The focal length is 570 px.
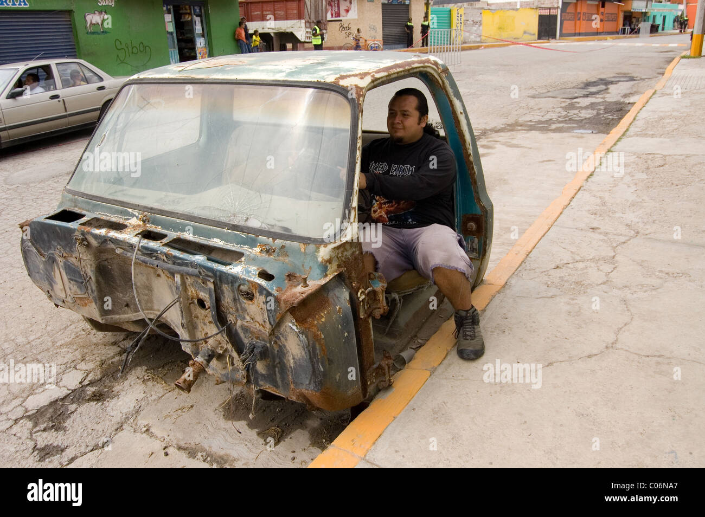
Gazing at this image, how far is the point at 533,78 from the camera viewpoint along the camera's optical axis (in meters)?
16.6

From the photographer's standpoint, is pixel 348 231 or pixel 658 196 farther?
pixel 658 196

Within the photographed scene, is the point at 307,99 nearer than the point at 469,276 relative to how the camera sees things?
Yes

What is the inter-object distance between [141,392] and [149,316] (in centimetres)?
66

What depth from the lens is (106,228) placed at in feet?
9.63

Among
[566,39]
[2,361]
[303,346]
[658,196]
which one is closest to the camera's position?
[303,346]

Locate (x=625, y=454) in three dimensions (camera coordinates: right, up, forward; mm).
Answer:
(1204, -866, 2533)

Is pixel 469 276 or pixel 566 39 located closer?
pixel 469 276

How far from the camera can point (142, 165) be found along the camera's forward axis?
10.7ft

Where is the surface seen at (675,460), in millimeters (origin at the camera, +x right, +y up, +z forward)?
(1400, -876, 2480)

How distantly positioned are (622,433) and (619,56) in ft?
79.4

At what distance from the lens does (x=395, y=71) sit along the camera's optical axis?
2971 millimetres

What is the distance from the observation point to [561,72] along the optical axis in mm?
17625

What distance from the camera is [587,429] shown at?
270cm

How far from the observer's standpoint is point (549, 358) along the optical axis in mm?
3303

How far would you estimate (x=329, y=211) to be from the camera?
8.61 ft

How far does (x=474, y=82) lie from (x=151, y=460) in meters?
15.2

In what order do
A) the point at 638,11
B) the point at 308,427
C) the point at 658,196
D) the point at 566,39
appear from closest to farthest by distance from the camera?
the point at 308,427
the point at 658,196
the point at 566,39
the point at 638,11

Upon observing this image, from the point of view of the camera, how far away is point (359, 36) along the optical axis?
2836cm

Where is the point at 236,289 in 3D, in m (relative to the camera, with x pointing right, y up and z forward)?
(-0.49, -0.13, 2.45)

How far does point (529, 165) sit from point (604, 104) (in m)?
5.72

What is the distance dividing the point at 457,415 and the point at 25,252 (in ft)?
8.37

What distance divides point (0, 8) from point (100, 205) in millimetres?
14107
